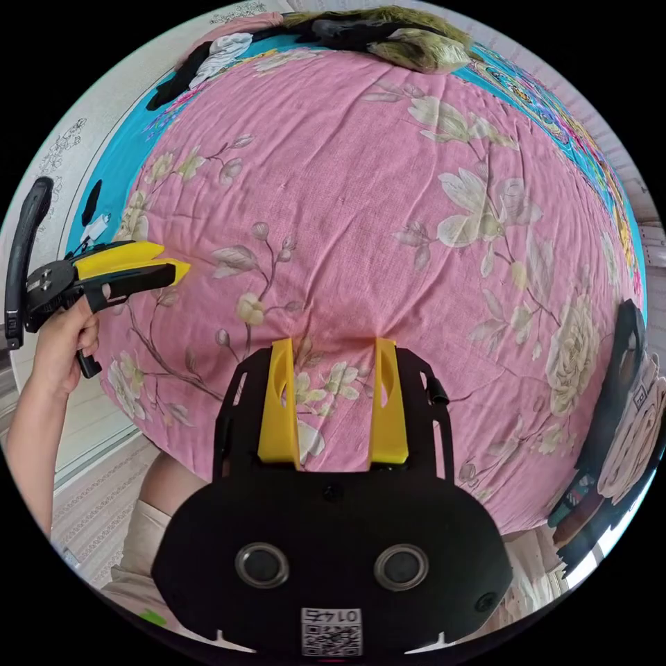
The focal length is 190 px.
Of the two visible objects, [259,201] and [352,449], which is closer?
[259,201]

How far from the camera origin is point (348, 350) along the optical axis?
0.473 ft

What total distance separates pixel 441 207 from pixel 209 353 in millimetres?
232

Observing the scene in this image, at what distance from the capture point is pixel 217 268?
0.14 m

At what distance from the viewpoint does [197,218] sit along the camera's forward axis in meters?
0.14

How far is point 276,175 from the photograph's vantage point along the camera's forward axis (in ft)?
0.41

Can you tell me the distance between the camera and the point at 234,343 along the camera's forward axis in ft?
0.49

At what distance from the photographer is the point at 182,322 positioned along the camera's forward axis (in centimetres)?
15.1

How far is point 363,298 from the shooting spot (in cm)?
13.8

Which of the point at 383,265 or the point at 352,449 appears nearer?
the point at 383,265

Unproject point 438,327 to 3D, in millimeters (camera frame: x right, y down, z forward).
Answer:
(82, -9, 139)

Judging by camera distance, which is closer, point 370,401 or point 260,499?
point 260,499

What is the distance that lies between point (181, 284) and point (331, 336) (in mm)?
153

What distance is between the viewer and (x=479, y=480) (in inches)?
6.10

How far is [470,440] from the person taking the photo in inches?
5.91

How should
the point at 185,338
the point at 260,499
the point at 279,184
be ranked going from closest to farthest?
1. the point at 260,499
2. the point at 279,184
3. the point at 185,338

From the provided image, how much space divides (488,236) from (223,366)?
0.846 ft

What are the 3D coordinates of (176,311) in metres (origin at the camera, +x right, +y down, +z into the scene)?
(-0.152, -0.027, 0.151)

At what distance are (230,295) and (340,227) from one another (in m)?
0.10

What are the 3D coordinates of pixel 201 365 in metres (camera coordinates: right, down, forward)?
(-0.122, 0.024, 0.155)

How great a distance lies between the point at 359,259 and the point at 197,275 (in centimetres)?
14.3

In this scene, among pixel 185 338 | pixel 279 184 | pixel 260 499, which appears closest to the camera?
pixel 260 499

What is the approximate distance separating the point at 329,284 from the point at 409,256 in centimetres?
6.4
